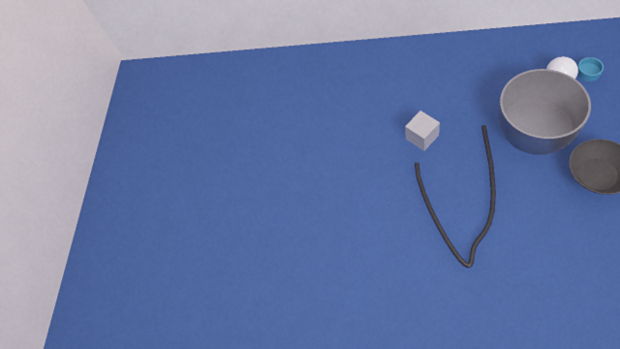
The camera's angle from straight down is 30°.
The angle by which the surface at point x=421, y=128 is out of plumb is 90°.
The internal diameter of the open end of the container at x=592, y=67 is 3.1 cm.
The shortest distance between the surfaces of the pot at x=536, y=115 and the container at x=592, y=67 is 5.2 cm.
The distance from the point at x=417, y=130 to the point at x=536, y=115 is 17.9 cm.
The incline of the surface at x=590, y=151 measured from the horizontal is 50°.
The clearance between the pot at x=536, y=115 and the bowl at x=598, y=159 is 1.0 cm.
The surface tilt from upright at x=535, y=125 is 90°.
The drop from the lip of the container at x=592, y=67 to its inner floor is 1.1 cm.
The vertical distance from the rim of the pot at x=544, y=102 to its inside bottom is 5.5 cm.
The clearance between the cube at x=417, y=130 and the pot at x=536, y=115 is 8.2 cm.
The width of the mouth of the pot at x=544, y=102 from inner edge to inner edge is 10.9 cm.
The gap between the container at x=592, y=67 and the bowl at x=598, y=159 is 11.6 cm.
